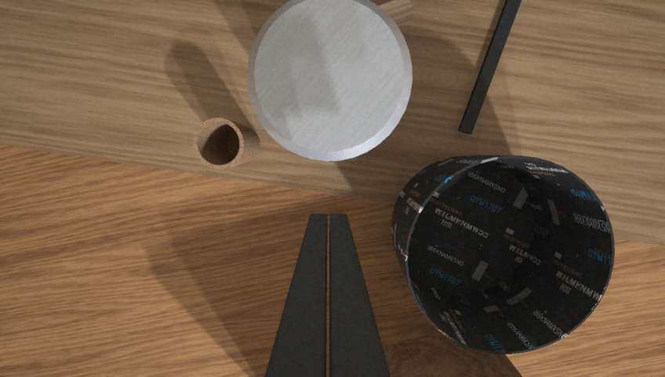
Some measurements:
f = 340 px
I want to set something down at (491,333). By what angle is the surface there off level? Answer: 89 deg
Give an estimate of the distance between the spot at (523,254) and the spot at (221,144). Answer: 24.0 centimeters
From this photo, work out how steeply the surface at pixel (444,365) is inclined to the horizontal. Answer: 90 deg
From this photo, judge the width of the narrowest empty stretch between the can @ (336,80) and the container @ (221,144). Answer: 2.7 centimeters
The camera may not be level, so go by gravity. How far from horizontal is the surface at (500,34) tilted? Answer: 1 deg
